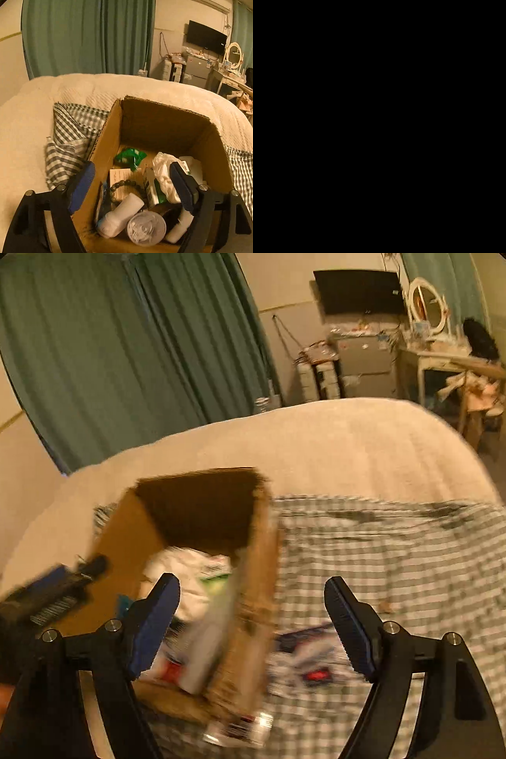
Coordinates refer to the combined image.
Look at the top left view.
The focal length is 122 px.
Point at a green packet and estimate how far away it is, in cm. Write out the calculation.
Location: (130, 157)
Edge pixels: (121, 151), (140, 163)
Apparent size = √((140 − 121)² + (163 − 151)²) = 22 px
True size ≈ 5.1 cm
Depth = focal length × true size / apparent size = 122 × 5.1 / 22 = 28.3 cm
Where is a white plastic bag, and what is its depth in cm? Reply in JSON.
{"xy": [164, 174], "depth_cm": 17.9}
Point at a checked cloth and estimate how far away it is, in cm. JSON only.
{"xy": [69, 134], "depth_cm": 32.5}
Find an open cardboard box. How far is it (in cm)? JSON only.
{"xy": [106, 142], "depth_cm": 21.0}
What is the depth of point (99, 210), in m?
0.164
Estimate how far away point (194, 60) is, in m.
1.360
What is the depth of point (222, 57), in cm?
137.3
